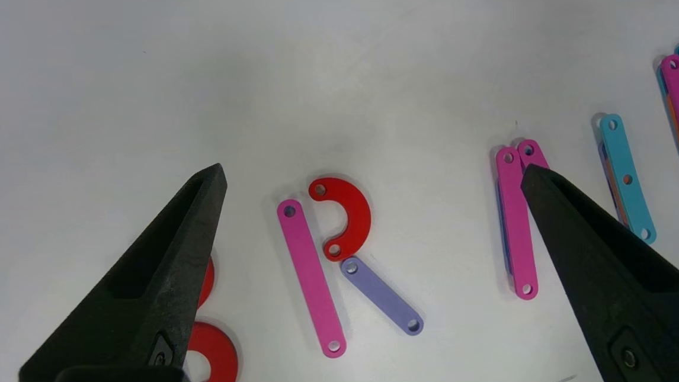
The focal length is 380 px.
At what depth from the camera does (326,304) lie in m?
0.304

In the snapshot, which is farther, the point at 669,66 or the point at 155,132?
the point at 669,66

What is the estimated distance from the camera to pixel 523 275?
32.0 cm

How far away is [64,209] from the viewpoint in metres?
0.302

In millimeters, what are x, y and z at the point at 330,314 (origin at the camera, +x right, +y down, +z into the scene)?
(-7, 99, 304)

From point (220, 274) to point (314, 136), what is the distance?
0.445ft

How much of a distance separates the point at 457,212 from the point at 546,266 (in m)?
0.094

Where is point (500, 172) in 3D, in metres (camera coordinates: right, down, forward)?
(0.136, -0.016, 0.320)

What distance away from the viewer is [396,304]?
0.315 m

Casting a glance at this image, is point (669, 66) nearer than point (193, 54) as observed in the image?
No

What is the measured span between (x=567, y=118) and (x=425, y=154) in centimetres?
13.6

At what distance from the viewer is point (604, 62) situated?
13.42 inches

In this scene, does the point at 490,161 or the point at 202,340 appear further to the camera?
the point at 490,161

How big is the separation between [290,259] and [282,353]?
3.02 inches

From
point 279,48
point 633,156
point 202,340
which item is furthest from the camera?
point 633,156

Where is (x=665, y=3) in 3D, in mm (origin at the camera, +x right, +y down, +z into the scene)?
(304, -175, 348)

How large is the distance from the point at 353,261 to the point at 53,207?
0.241 meters

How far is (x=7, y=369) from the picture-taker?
0.294m

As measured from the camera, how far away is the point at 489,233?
32.7 cm

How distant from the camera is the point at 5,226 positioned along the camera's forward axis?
0.978 feet

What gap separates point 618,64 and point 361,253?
291 millimetres

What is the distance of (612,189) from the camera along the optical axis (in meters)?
0.336

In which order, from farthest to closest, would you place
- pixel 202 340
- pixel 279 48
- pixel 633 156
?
pixel 633 156 > pixel 279 48 > pixel 202 340
